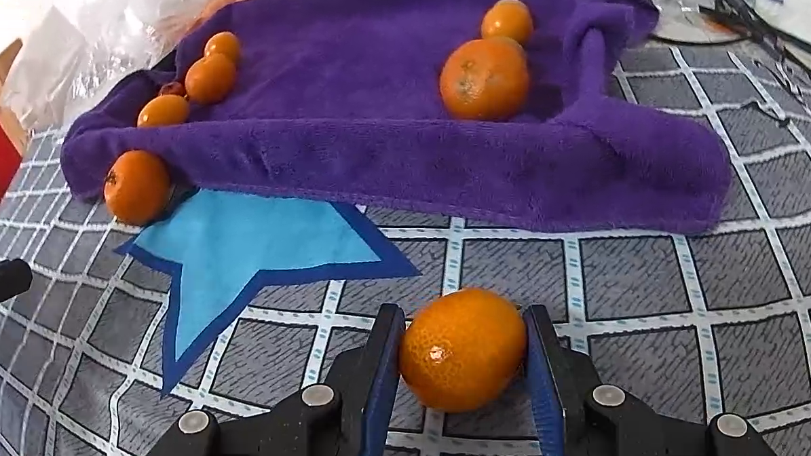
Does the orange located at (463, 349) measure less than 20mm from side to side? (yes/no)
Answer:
no
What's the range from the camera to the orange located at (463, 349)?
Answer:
10cm
